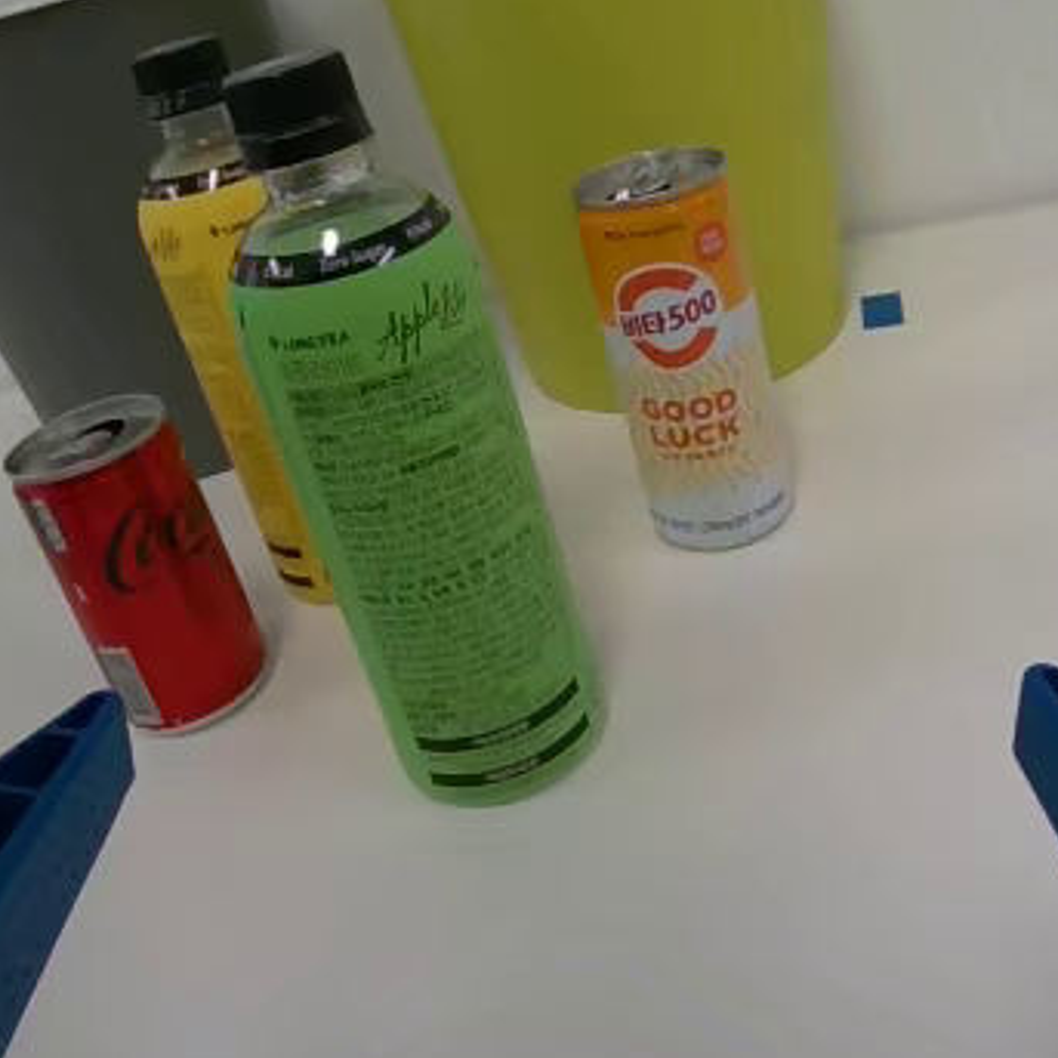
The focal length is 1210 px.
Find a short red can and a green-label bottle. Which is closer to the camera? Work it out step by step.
Short red can: pixel (143, 562), depth ≈ 38.0 cm
Green-label bottle: pixel (411, 470), depth ≈ 29.4 cm
Depths: 29.4 < 38.0
Answer: green-label bottle
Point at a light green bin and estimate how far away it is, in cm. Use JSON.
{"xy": [624, 87], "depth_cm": 46.7}
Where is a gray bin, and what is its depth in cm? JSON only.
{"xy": [53, 143], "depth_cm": 50.4}
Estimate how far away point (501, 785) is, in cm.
33.7
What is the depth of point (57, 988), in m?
0.319
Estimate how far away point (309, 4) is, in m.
0.642
